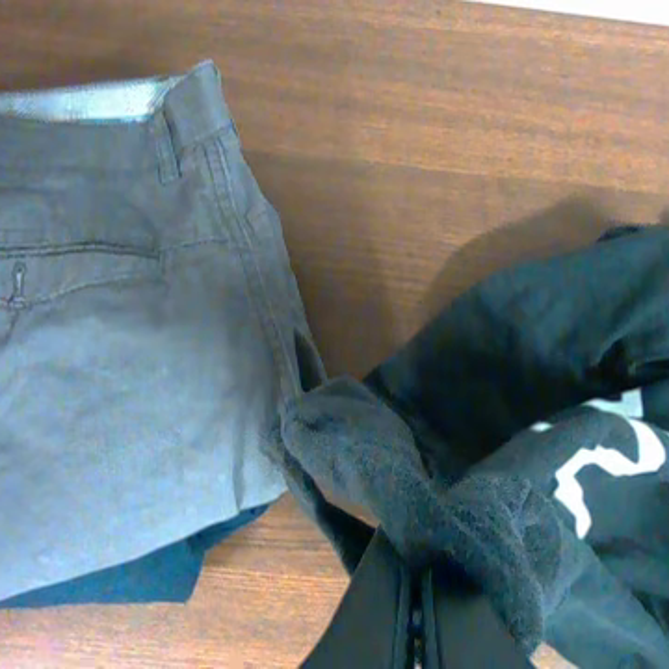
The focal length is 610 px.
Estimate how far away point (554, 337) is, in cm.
38.4
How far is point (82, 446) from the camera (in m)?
0.291
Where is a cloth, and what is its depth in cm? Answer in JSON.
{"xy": [69, 335], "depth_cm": 29.5}
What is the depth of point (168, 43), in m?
0.443
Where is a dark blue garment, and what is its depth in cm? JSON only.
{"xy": [151, 578], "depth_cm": 32.0}
